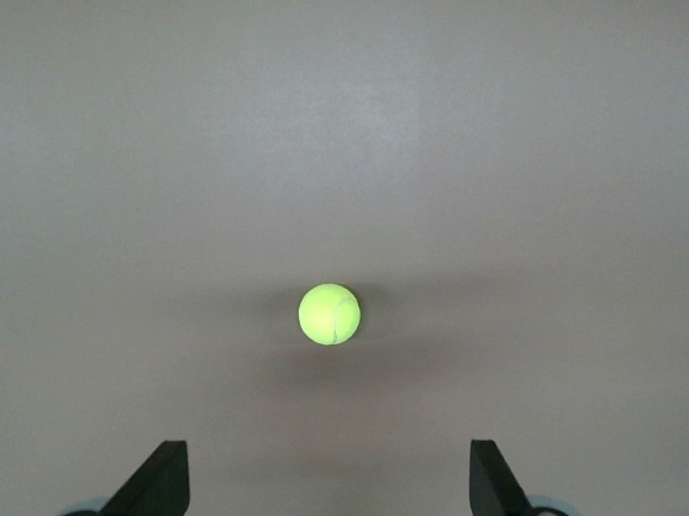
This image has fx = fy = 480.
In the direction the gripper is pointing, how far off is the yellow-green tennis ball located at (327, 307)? about 30.8 centimetres
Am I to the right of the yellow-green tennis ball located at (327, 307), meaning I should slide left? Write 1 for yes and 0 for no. 1
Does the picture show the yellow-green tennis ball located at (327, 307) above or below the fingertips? above
